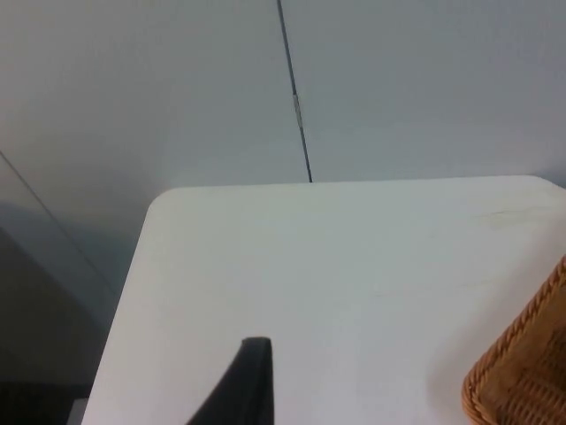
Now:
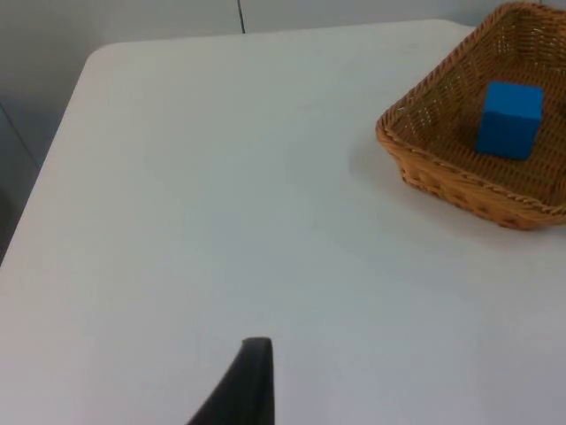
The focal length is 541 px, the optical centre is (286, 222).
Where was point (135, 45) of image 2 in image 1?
[199, 193]
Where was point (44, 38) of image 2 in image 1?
[108, 183]
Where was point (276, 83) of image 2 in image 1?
[345, 260]
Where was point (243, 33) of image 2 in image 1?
[309, 182]
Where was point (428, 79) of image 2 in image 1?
[522, 319]
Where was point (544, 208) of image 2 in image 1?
out of view
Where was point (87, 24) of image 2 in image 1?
[151, 173]
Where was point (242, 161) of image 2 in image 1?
[307, 377]
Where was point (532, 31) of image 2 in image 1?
out of view
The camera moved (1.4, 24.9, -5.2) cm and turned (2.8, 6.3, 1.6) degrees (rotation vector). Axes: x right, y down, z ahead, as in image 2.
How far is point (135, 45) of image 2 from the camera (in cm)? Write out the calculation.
Match in image 1: (199, 193)
Lens distortion: small
With the camera's turn undone = (199, 193) rotated by (-2.8, -6.3, -1.6) degrees = (136, 222)
Shift in y = 222 - 45 = 177 px
Pixels from centre = 222 - 222 = 0 px
Depth = (focal length * move down - pixels from centre * move ahead) / shift = (541 * 24.9 - 0 * (-5.2)) / 177 = (13470.9 - 0) / 177 = 13470.9 / 177 = 76.1 cm
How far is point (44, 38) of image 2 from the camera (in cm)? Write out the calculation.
Match in image 1: (108, 183)
Lens distortion: small
With the camera's turn undone = (108, 183) rotated by (-2.8, -6.3, -1.6) degrees = (39, 214)
Shift in y = 214 - 38 = 176 px
Pixels from centre = 214 - 222 = -8 px
Depth = (focal length * move down - pixels from centre * move ahead) / shift = (541 * 24.9 - (-8) * (-5.2)) / 176 = (13470.9 - 41.6) / 176 = 13429.3 / 176 = 76.3 cm
